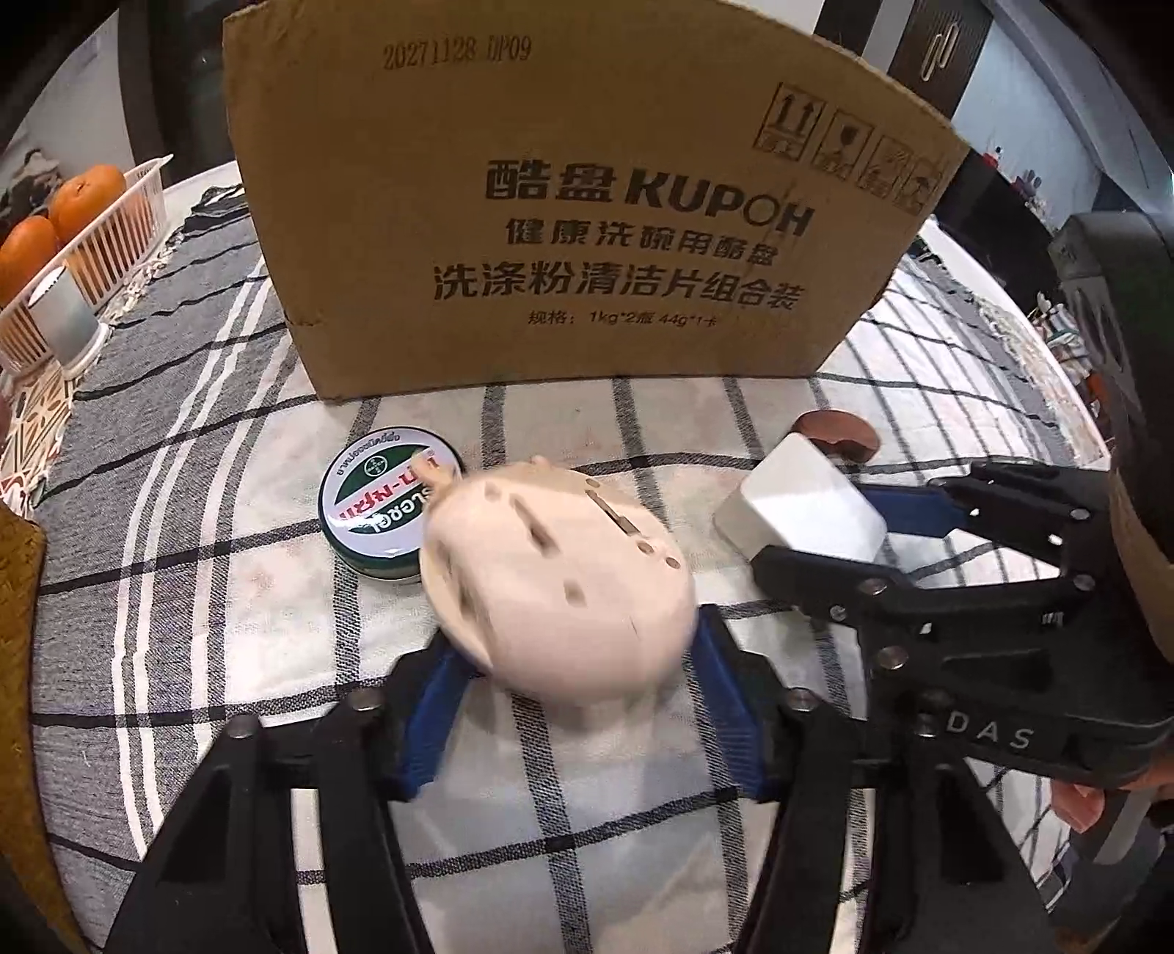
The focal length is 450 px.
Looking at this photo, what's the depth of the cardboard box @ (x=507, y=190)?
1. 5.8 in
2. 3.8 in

2. 3.8 in

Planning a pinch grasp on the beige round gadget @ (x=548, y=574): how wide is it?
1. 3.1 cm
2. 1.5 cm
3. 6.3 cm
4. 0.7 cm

3. 6.3 cm

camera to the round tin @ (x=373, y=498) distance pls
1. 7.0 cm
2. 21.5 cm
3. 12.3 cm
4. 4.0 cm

3. 12.3 cm

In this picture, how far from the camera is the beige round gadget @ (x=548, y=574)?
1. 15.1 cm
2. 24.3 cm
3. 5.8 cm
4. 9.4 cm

4. 9.4 cm

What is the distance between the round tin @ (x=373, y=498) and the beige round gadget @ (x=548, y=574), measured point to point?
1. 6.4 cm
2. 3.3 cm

1. 6.4 cm

